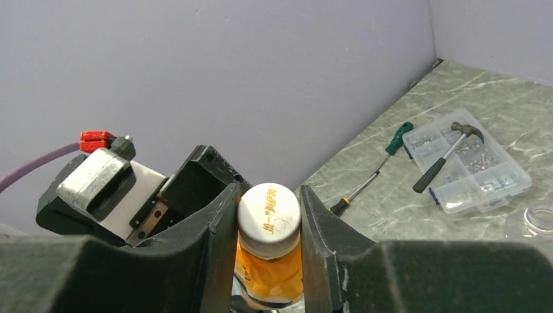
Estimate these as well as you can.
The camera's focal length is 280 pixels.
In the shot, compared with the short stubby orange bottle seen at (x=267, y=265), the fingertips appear higher.
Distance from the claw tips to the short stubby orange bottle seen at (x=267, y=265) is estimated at 1.5 inches.
